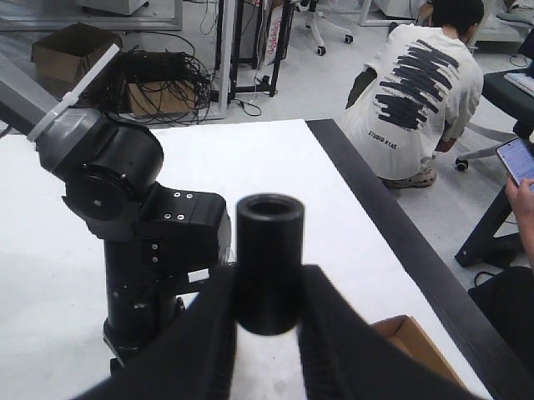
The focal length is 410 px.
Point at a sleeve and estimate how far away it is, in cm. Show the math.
Position in the image: (269, 250)
Edges: (266, 335), (271, 193)
Span in pixels = √((271 - 266)² + (335 - 193)²) = 142 px
True span ≈ 3.7 cm
Distance from the camera = focal length × true span / span in pixels = 410 × 3.7 / 142 = 10.7 cm
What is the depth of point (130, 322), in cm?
35.8
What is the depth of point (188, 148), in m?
0.770
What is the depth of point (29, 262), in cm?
54.6
